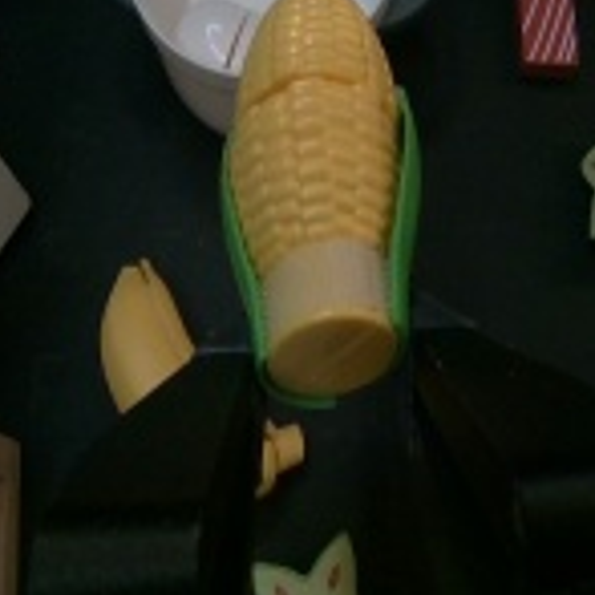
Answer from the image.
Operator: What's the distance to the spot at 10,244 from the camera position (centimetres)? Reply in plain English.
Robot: I'd estimate 27.4 cm.
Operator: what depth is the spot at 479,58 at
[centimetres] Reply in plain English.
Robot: Estimated at 28.5 cm.
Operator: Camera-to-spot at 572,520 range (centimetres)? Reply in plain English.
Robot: That's 7.3 cm.
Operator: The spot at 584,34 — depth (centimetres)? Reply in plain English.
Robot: Somewhere near 28.6 cm.
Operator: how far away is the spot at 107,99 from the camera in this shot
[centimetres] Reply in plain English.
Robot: Roughly 28.9 cm from the viewpoint.
